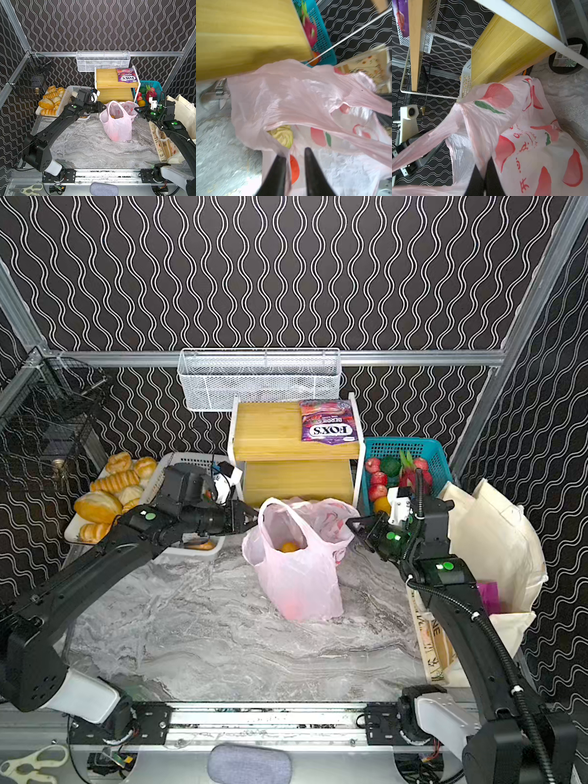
Left/right offset of the wrench at column 216, row 93 with respect to the end effector?
Answer: left: 19.2 centimetres
9.4 centimetres forward along the gripper axis — would that still leave it short of the wrench at column 216, row 93? Write 1 for yes and 0 for no.
Answer: 1
